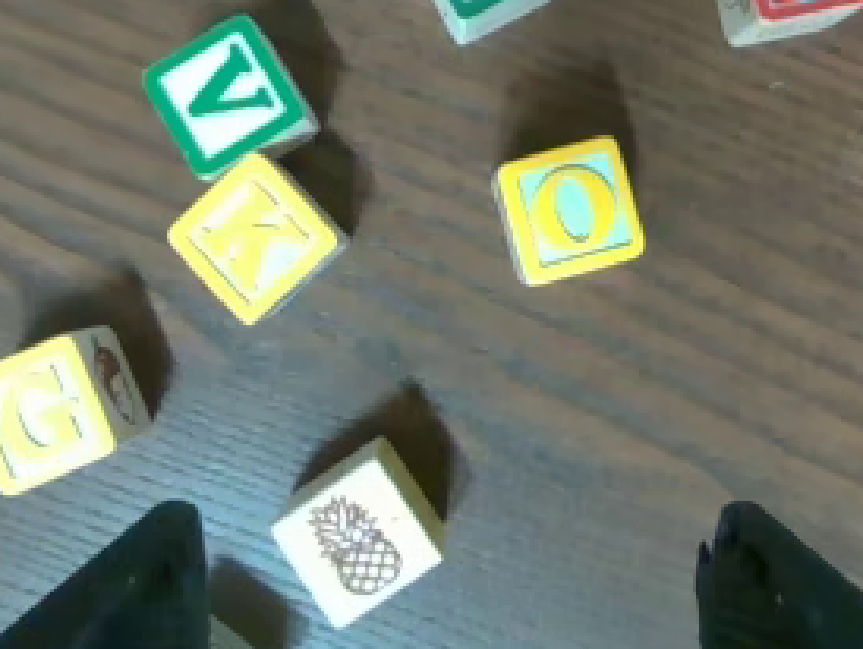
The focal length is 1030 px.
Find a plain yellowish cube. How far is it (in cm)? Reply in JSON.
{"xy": [55, 407], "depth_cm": 24.0}
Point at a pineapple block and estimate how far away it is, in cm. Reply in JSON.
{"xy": [357, 530], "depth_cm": 23.8}
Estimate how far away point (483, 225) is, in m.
0.27
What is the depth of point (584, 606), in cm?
26.7
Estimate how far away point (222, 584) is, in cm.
26.8
